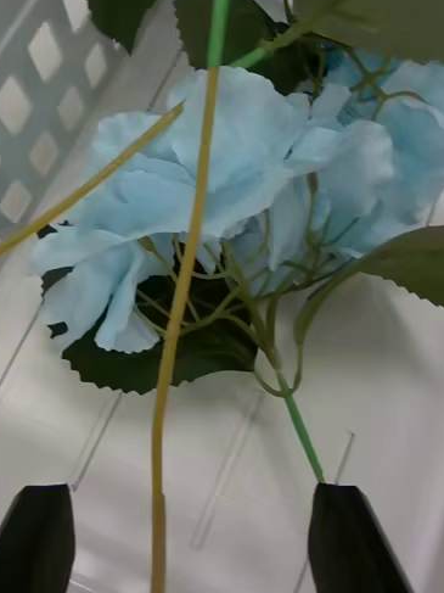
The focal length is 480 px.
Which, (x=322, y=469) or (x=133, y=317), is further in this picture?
(x=322, y=469)

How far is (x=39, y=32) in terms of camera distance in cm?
16.3

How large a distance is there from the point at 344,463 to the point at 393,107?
0.159 m

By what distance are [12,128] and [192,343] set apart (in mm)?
109

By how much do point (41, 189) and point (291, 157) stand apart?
126mm

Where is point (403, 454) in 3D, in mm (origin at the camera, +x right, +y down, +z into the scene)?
(85, 74, 235)

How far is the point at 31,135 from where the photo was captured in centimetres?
18.8

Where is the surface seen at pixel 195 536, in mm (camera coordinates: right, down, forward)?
(-12, 105, 216)

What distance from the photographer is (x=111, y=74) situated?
23.5cm

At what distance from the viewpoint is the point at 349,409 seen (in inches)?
9.21

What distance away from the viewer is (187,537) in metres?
0.215

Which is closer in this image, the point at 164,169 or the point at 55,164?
the point at 164,169

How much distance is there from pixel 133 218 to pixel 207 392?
4.12 inches

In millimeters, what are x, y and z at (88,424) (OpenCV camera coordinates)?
(-60, 57, 216)

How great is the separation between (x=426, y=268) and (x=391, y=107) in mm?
67

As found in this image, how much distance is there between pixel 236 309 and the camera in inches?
7.79

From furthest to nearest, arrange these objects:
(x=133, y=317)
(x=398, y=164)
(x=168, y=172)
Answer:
(x=398, y=164) > (x=133, y=317) > (x=168, y=172)

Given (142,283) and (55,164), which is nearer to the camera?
(142,283)

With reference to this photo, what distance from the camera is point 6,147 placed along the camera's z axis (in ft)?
0.576

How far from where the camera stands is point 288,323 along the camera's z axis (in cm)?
23.4

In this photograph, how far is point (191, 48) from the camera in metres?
0.217

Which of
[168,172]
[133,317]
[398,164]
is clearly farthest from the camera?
[398,164]

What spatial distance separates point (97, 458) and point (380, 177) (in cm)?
16.5
